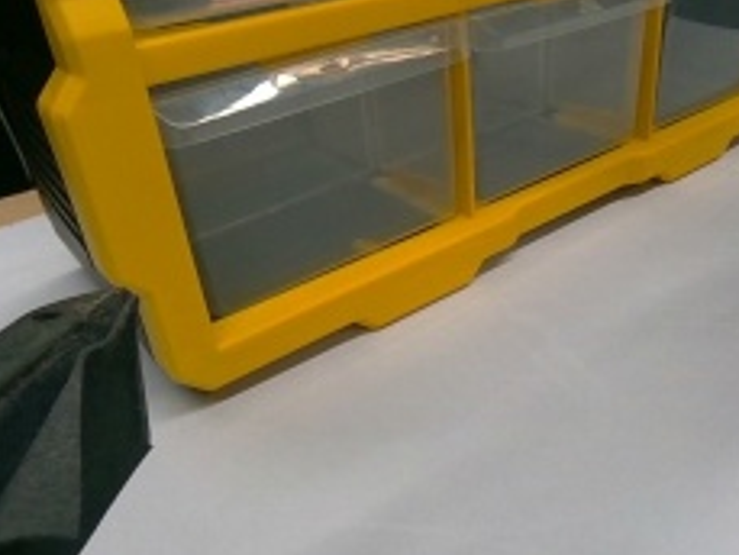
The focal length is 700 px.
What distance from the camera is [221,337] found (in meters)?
0.241

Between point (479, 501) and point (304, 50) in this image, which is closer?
point (479, 501)

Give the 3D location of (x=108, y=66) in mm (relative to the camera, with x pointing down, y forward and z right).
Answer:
(-54, 185, -67)

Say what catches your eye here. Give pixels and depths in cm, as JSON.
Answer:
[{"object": "cabinet", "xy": [443, 137], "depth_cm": 27.6}]

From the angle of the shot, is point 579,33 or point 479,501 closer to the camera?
point 479,501

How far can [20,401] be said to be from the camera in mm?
73

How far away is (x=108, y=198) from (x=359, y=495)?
0.110 m

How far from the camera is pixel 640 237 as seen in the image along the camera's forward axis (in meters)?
0.318

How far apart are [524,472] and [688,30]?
0.259 m

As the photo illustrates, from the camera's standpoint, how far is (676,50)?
34.3cm

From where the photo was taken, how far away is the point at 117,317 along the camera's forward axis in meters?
0.092

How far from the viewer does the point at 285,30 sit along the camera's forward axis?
213 mm

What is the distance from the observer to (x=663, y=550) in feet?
0.575

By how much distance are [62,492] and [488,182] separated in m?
0.248

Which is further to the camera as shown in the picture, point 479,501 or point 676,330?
point 676,330

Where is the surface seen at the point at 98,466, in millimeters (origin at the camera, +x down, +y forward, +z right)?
(23, 86, -32)

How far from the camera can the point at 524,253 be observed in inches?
12.42

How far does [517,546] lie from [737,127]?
304 millimetres
